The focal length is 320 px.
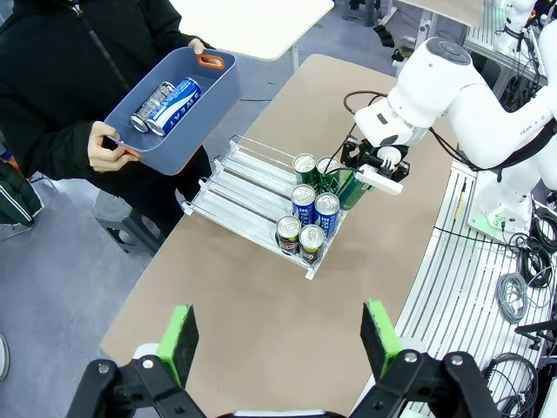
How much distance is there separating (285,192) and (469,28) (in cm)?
162.6

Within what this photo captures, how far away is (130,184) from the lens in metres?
0.823

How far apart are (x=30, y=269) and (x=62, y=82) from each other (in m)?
1.947

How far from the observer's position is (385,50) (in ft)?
8.024

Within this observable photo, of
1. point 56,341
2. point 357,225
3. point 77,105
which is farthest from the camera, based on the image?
point 56,341

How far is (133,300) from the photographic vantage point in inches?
28.11

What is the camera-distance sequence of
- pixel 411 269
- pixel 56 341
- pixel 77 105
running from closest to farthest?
pixel 77 105, pixel 411 269, pixel 56 341

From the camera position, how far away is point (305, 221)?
27.58 inches

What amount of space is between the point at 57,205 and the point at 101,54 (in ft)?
6.384

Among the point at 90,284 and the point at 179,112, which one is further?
the point at 90,284

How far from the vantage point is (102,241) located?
1.795 meters

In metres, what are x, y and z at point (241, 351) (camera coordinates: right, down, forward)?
(-0.085, 0.312, 0.646)

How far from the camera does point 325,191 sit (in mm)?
716

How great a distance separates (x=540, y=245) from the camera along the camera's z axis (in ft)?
2.542

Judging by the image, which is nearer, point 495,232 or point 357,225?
point 357,225

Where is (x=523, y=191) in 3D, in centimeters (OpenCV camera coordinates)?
(68.7, -5.6, 69.1)

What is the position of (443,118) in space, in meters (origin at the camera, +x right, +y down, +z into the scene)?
(0.533, -0.300, 0.894)

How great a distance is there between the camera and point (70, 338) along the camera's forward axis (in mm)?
1503

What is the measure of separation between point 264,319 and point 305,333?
10.0 cm

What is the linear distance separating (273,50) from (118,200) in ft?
3.310

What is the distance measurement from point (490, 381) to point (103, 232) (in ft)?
7.023

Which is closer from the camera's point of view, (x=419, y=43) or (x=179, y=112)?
(x=179, y=112)

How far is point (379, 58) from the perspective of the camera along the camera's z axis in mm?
2392
